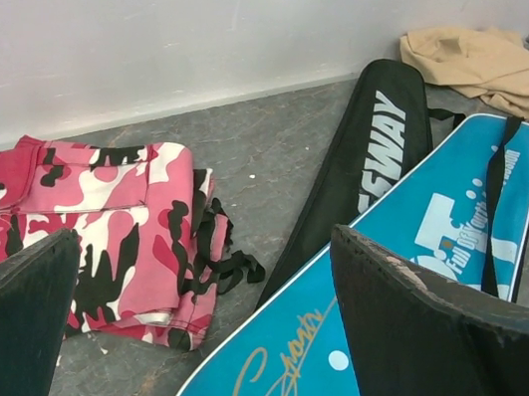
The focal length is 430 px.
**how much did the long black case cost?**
i can't tell its price from the photo.

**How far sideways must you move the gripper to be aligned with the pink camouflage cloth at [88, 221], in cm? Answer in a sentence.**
The lateral move that lines the hand up with the pink camouflage cloth at [88, 221] is 13.5 centimeters left.

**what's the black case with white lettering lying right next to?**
it's lying next to the blue item with white and gold markings.

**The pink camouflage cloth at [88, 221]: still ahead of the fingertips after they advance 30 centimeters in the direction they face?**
no

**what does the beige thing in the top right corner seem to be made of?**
some kind of fabric

